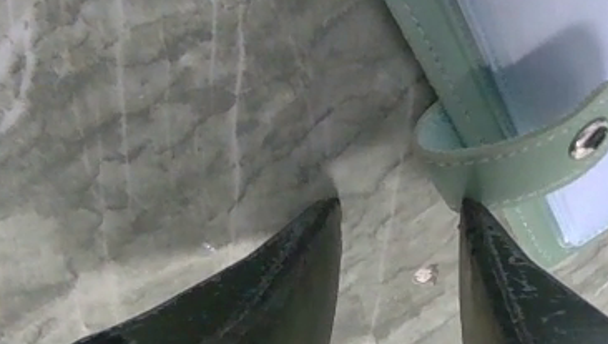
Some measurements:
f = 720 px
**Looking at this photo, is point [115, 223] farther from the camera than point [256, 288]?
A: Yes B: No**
A

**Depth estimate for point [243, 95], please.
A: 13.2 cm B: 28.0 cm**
A

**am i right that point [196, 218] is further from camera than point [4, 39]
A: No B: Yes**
B

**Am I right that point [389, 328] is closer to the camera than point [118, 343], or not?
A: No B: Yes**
A

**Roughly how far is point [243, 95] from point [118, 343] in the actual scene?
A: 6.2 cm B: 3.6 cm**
A

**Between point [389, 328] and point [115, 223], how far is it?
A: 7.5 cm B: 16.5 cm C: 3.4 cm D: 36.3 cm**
A

